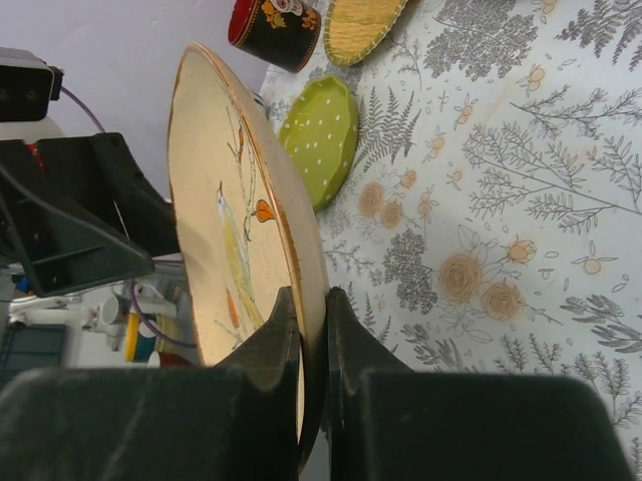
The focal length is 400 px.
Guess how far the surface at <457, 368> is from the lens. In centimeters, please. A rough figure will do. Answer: Looks like 31 cm.
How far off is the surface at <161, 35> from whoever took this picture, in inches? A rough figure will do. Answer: Roughly 28 in from the viewpoint.
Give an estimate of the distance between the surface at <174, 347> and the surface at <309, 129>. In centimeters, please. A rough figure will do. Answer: The distance is about 61 cm.
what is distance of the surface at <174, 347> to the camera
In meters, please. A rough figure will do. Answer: Approximately 0.89 m.
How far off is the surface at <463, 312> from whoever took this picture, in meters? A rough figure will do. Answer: About 0.31 m from the camera.
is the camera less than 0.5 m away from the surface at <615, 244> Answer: yep
